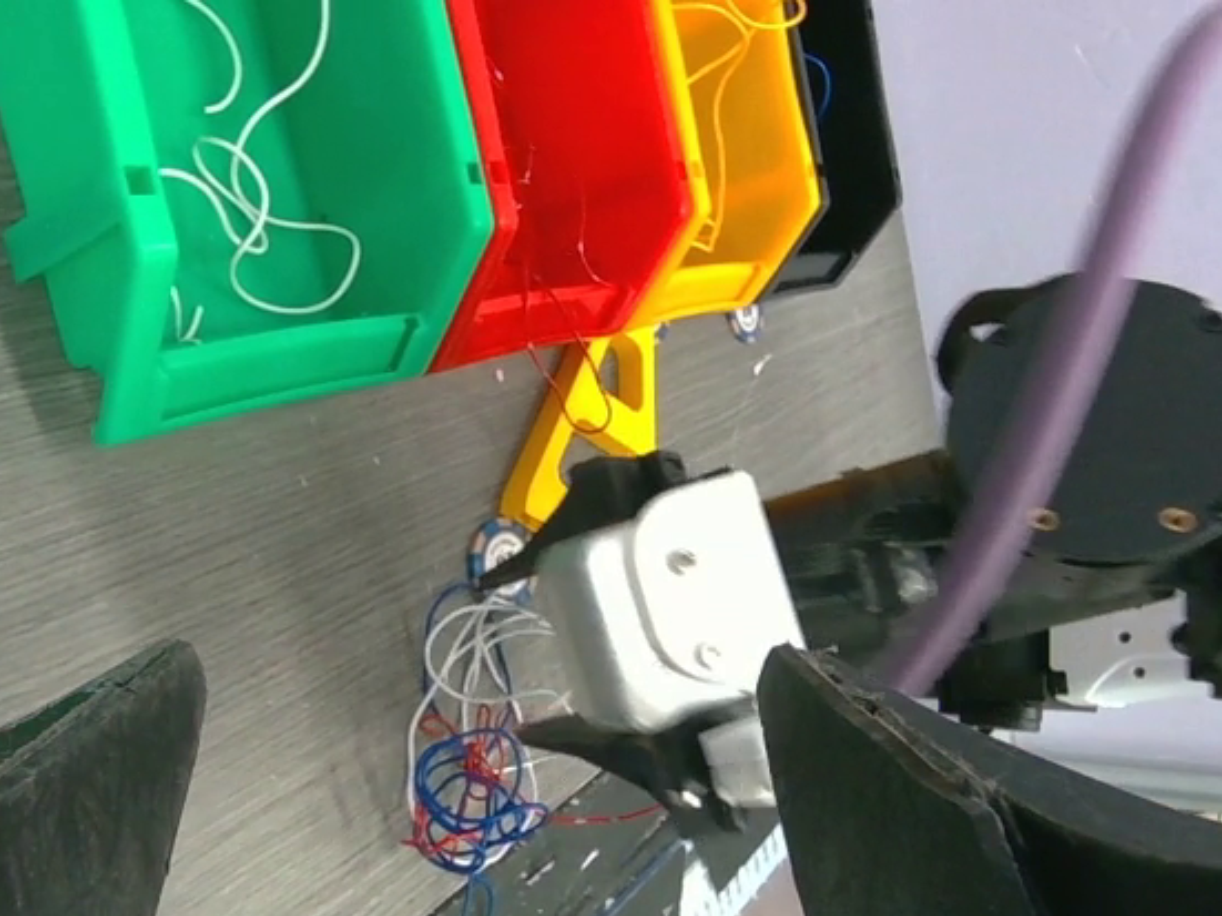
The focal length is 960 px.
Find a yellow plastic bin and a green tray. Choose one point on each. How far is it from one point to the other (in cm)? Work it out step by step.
Yellow plastic bin: at (757, 149), depth ≈ 47.7 cm
Green tray: at (109, 67), depth ≈ 21.3 cm
Difference across the image ≈ 23.0 cm
Depth difference = 47.7 - 21.3 = 26.4 cm
Straight-line distance = √(difference across the image² + depth difference²) = √(23.0² + 26.4²) = 35.0 cm
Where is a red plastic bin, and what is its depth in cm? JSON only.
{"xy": [562, 56], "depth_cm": 39.6}
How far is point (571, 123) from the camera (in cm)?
40.2
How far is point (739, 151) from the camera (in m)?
0.482
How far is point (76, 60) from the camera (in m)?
0.214
